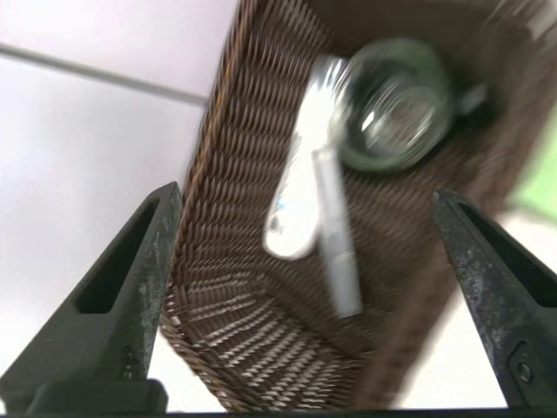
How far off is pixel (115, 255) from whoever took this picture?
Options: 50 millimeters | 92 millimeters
92 millimeters
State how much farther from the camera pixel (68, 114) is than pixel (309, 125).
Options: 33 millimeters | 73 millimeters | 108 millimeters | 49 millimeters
49 millimeters
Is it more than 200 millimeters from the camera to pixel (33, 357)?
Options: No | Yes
No
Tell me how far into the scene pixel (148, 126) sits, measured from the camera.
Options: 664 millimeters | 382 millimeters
382 millimeters
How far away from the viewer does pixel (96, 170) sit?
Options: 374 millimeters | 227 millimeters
374 millimeters
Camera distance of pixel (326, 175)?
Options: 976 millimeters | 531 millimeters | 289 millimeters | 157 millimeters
289 millimeters
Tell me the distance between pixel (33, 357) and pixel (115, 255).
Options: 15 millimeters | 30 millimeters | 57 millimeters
30 millimeters
